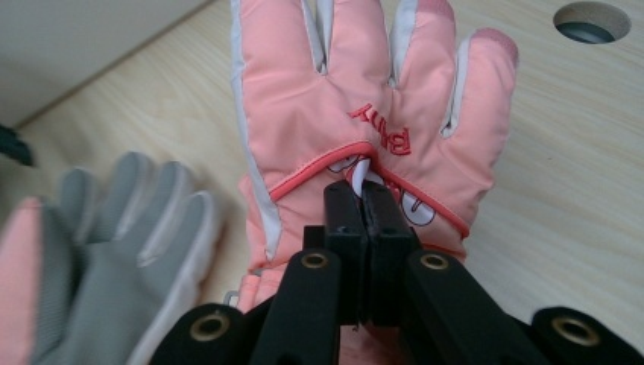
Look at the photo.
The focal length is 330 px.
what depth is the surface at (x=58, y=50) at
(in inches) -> Somewhere near 11.3 inches.
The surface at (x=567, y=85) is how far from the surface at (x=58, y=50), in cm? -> Looks like 40.6 centimetres.
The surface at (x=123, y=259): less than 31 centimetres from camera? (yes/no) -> yes
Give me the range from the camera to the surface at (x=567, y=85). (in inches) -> Somewhere near 8.7 inches.
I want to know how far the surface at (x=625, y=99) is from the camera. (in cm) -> Its depth is about 21.0 centimetres.
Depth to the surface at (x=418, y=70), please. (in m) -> Around 0.126 metres.
